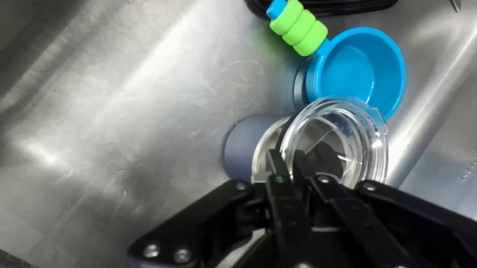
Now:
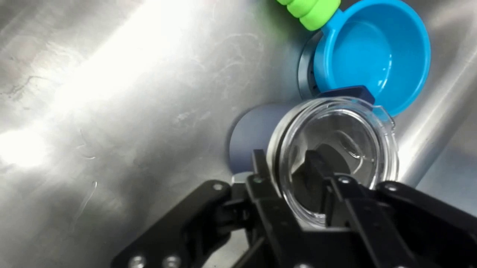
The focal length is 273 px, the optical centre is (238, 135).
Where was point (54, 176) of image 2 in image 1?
[90, 187]
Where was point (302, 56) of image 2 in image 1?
[297, 77]
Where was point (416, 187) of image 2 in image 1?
[400, 186]
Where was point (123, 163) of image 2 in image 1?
[147, 174]
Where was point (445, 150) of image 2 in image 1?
[425, 153]
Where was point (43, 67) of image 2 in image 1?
[80, 97]
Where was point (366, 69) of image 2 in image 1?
[353, 86]
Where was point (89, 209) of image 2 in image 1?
[121, 214]
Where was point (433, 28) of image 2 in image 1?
[413, 47]
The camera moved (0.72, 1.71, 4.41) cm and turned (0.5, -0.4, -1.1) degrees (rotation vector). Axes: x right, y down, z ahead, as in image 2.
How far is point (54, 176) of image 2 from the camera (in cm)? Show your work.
Same point in image 1: (90, 187)
Lens distortion: small
With the camera's turn undone = (90, 187) rotated by (-0.5, 0.4, 1.1) degrees = (91, 186)
Shift in x = 91 - 54 = 37 px
Pixels from centre = 91 - 238 = -147 px
Depth = (focal length * move right - pixels from centre * move ahead) / shift = (273 * 0.72 - (-147) * 4.41) / 37 = (196.56 - (-648.27)) / 37 = 844.83 / 37 = 22.8 cm
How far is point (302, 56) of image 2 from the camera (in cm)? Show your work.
Same point in image 1: (297, 77)
Lens distortion: small
With the camera's turn undone = (297, 77) rotated by (-0.5, 0.4, 1.1) degrees = (300, 81)
Shift in y = 81 - 56 = 25 px
Pixels from centre = 81 - 135 = -54 px
Depth = (focal length * move down - pixels from centre * move ahead) / shift = (273 * 1.71 - (-54) * 4.41) / 25 = (466.83 - (-238.14)) / 25 = 704.97 / 25 = 28.2 cm
